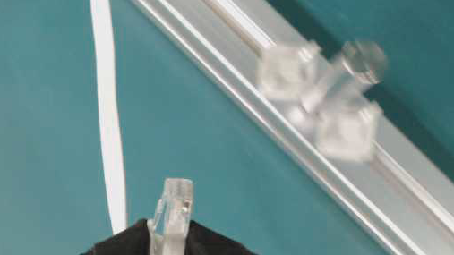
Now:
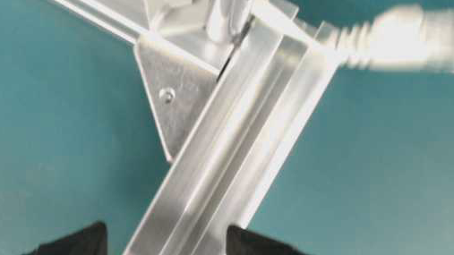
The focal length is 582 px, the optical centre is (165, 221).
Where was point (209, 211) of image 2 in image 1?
out of view
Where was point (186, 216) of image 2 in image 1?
out of view
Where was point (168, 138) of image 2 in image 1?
out of view
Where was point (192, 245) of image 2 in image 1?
out of view
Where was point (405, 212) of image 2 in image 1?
out of view
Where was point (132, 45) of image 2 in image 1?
out of view
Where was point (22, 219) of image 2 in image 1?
out of view
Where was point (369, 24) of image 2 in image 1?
out of view
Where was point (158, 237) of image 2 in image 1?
out of view
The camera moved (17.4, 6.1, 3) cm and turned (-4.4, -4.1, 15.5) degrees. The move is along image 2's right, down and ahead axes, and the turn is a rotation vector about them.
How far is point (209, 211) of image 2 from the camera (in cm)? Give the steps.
In image 1: out of view, so can't triangulate
Depth by eye: about 18.1 cm
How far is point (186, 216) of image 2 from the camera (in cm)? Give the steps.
In image 1: out of view, so can't triangulate
Depth by eye: about 18.1 cm
